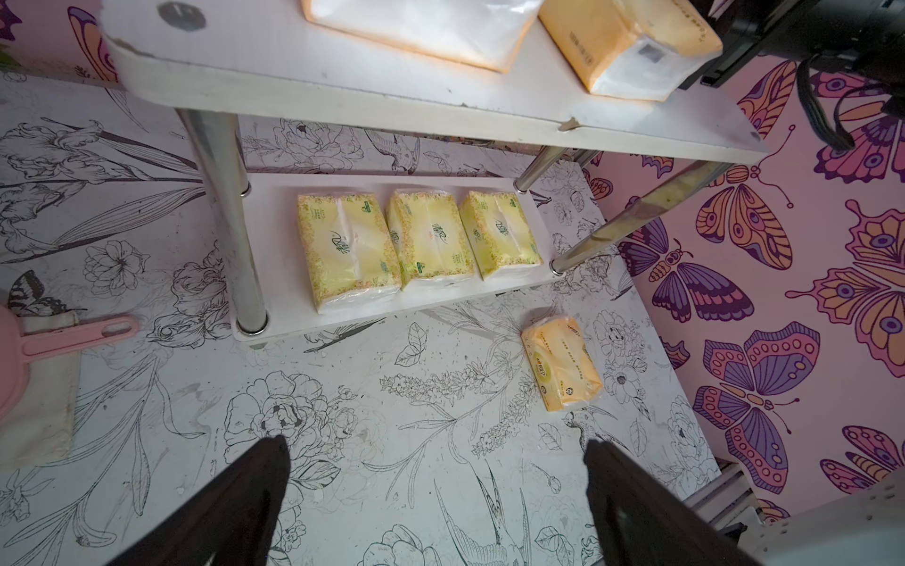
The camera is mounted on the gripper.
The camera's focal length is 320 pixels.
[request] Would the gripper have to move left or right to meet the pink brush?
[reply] left
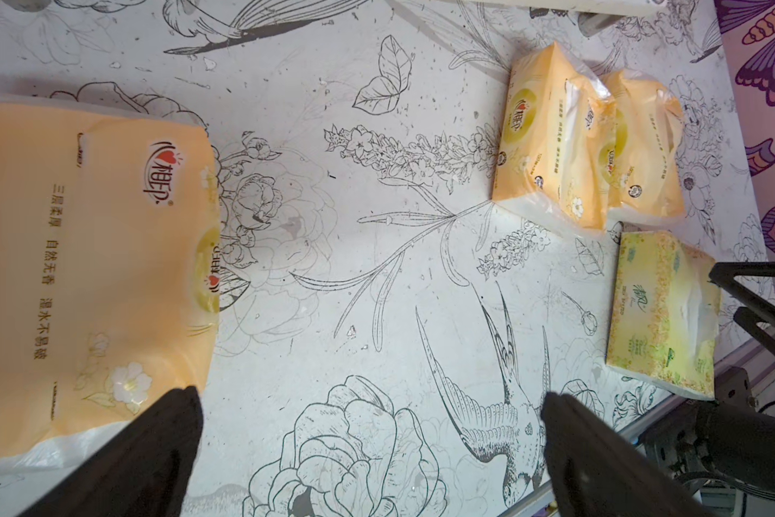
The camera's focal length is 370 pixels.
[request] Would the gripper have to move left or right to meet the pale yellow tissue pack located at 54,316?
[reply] left
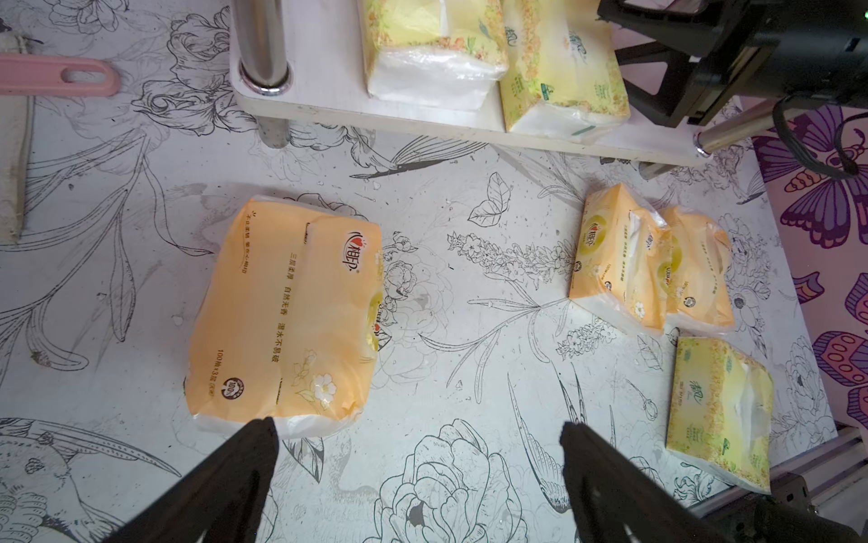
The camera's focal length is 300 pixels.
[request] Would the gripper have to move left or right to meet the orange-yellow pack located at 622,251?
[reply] right
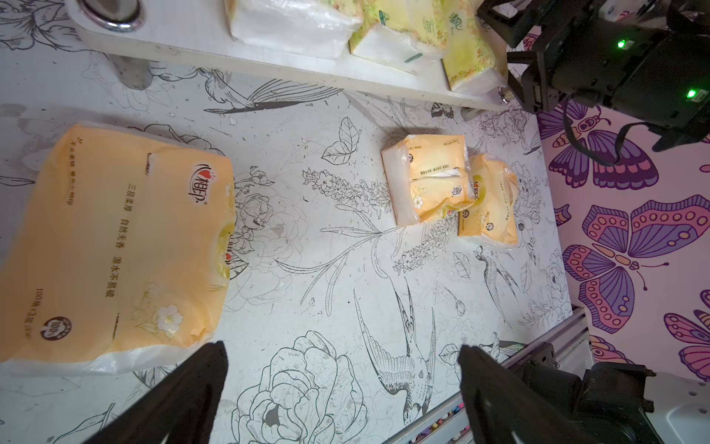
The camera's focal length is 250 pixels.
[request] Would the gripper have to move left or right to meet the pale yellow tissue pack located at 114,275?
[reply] left
